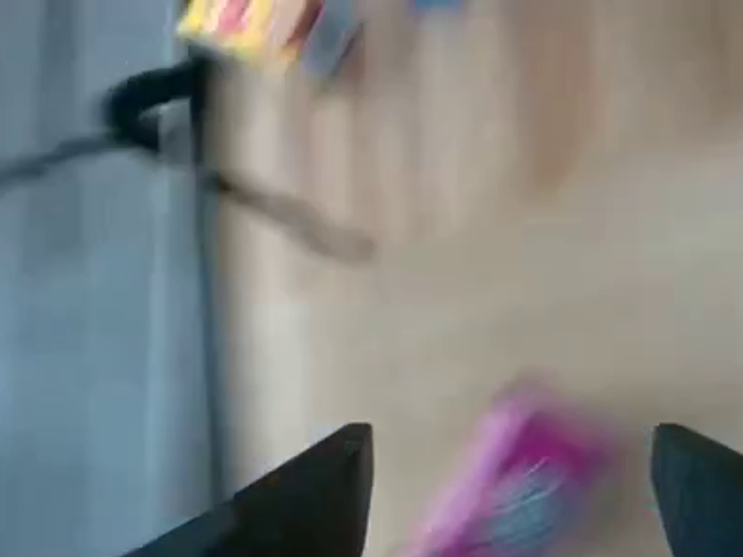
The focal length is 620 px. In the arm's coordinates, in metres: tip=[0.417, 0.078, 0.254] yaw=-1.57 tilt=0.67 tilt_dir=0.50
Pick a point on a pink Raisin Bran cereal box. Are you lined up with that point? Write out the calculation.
Pink Raisin Bran cereal box: pixel (502, 519)
Going straight down, the gripper lands at: (642, 477)
Error right in the picture ≈ -0.038 m
Error up in the picture ≈ -0.016 m
Picture right, in the arm's axes = (cos(yaw), sin(yaw)) = (cos(-1.57), sin(-1.57)) = (0.001, -1.000)
Picture up, in the arm's axes = (-sin(yaw), cos(yaw)) = (1.000, 0.001)
Move = error right · picture right + error up · picture up = -0.038 · (0.001, -1.000) + (-0.016) · (1.000, 0.001) = (-0.016, 0.038) m
Goal = tip + move = (0.417, 0.078) + (-0.016, 0.038) = (0.401, 0.116) m
Length of the move = √((-0.016)² + 0.038²) = 0.041 m
Lined up (within 0.02 m)? 0.041 ≥ 0.02, so no
